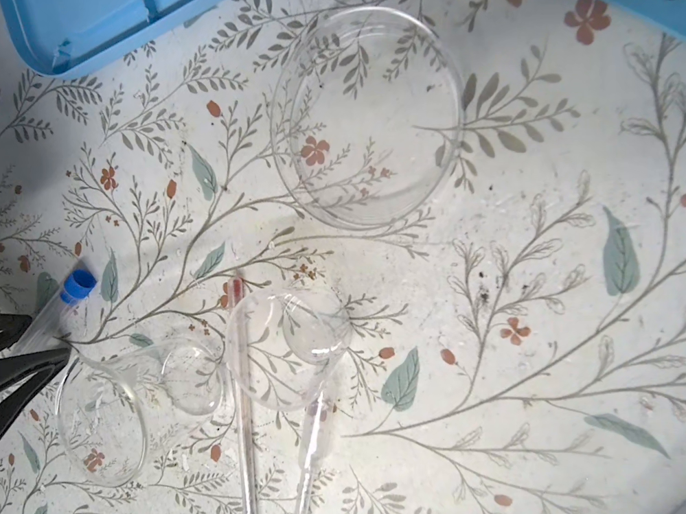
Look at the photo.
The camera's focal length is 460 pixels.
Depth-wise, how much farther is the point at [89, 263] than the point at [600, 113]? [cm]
10.5
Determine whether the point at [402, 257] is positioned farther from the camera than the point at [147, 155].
No
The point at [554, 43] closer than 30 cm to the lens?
Yes
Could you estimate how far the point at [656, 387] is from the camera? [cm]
19.3
